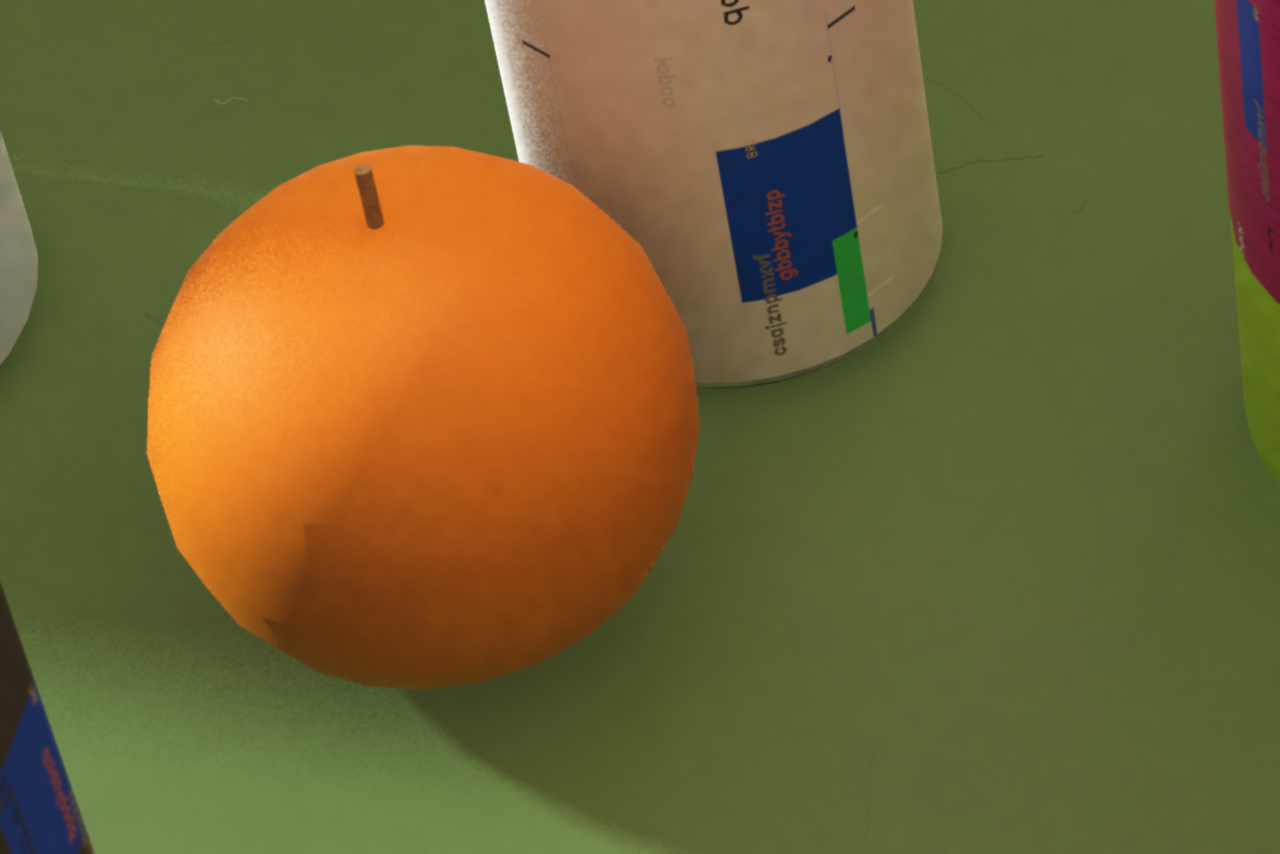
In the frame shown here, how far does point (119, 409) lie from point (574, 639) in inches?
4.52

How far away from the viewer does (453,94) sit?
30.18 inches

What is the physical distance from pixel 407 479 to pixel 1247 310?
133 millimetres

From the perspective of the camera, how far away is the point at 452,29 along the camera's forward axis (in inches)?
30.74

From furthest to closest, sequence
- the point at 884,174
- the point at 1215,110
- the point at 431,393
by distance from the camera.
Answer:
1. the point at 1215,110
2. the point at 884,174
3. the point at 431,393

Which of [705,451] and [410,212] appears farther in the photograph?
[705,451]

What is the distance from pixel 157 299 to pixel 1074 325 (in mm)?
157

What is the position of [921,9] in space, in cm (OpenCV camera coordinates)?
(5.0, -7.4, 76.5)

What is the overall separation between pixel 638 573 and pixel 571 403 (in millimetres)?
35

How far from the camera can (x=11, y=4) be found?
80.7 cm

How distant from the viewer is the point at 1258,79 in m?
0.608

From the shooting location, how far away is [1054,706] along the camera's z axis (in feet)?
2.089

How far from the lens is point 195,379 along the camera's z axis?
622 millimetres

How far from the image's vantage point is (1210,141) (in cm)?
72.6

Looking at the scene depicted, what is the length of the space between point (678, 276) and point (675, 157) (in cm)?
2.4

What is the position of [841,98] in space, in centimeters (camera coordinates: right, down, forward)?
(3.1, -5.0, 66.3)

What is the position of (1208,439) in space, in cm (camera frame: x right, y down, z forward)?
(8.8, 0.2, 67.3)

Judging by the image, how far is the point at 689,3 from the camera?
641 millimetres

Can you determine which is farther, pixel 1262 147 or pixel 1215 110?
pixel 1215 110

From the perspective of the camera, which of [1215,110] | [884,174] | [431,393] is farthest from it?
[1215,110]

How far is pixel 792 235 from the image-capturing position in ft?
2.210

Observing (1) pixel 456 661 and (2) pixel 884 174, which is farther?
(2) pixel 884 174

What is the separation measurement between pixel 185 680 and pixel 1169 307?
168 mm
